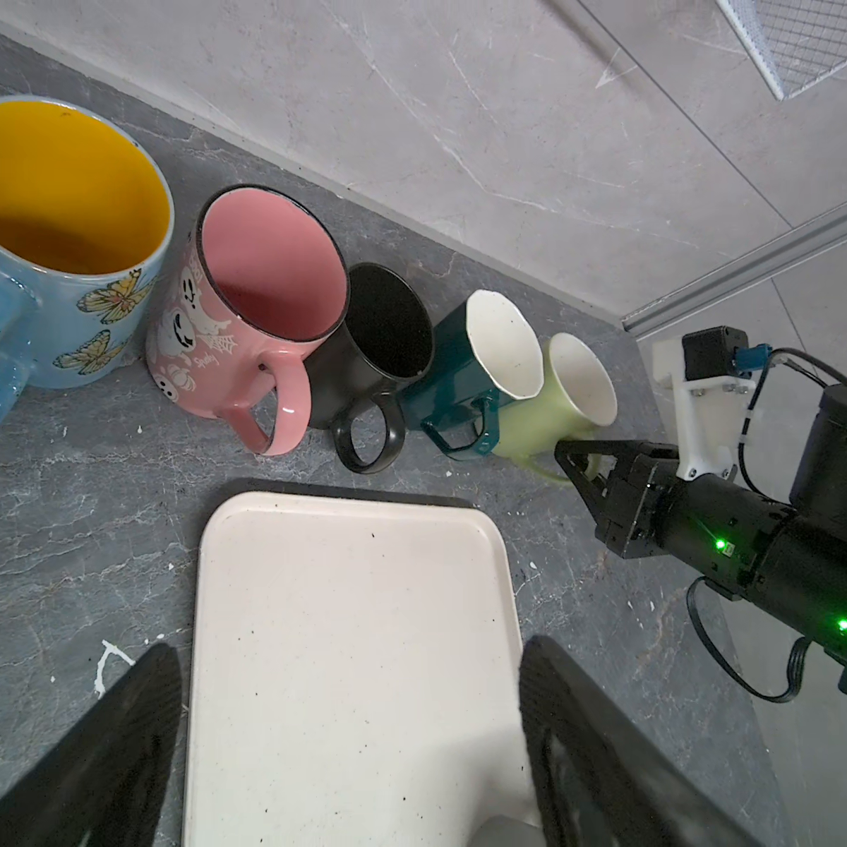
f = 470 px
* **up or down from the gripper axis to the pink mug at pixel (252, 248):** up
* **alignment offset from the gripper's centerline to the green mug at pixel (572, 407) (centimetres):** 18 right; 8 down
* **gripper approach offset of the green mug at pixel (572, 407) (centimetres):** 27
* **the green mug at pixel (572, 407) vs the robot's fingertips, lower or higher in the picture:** higher
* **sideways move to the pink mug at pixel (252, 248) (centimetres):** 6 left
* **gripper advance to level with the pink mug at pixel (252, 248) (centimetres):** 23
